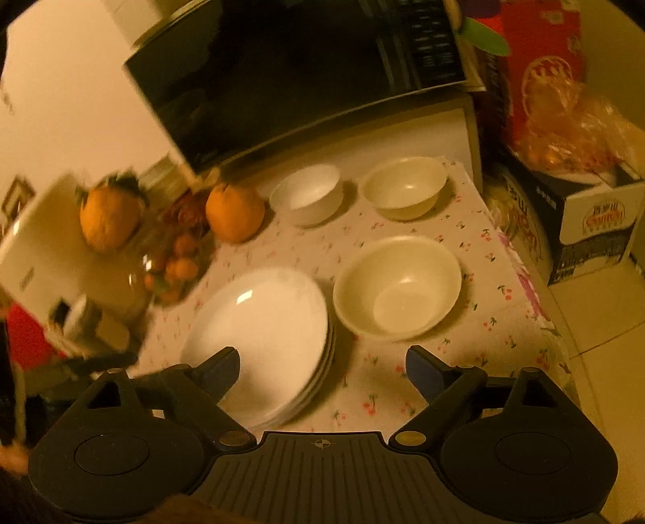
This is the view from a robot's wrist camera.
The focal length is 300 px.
1. Tell me how far into the scene point (145, 435) sits, measured from the camera. Use a full sentence.
Seen from the camera, point (145, 435) lies at a depth of 5.0 centimetres.
2. What's the z-distance of point (239, 228) from the camera? Use a full sentence.
The range from the camera to point (239, 228) is 44.0 centimetres.
3. i need the depth for point (444, 282)
Use a full sentence.
The camera is separated from point (444, 282) by 25.7 centimetres.
